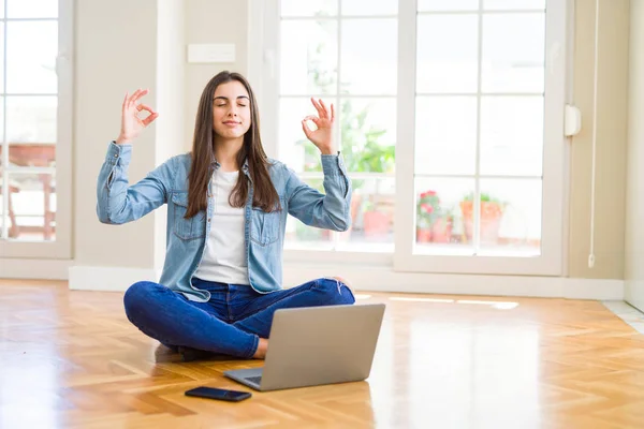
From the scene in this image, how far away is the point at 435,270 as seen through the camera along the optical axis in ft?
15.9

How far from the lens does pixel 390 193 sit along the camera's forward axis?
505cm

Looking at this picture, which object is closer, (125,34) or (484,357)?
(484,357)

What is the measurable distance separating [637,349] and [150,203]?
5.78ft

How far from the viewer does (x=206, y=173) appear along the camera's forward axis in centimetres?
284

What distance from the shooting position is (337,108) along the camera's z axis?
16.5 ft

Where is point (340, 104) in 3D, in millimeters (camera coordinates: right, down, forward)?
(106, -618, 5027)

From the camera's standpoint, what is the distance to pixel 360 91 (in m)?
5.03

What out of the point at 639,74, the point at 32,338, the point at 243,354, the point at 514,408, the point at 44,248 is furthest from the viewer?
the point at 44,248

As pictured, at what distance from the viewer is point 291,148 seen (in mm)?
5125

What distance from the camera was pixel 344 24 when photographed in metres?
5.01

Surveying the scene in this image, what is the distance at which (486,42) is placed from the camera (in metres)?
4.81

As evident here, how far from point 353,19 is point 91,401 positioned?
3.28 metres

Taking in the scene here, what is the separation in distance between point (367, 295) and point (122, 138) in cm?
227

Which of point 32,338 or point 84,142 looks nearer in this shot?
point 32,338

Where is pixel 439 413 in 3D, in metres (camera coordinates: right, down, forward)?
(0.28, 0.48, 2.14)

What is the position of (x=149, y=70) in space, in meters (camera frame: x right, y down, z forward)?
(-0.91, -0.76, 4.71)

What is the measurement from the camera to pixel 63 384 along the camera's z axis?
2.41 meters

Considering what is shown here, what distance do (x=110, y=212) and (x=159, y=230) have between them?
84.3 inches

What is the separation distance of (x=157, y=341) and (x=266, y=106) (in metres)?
2.22

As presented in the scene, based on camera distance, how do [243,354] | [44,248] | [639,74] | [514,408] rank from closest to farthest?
[514,408]
[243,354]
[639,74]
[44,248]

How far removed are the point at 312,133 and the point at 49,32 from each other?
10.1 feet
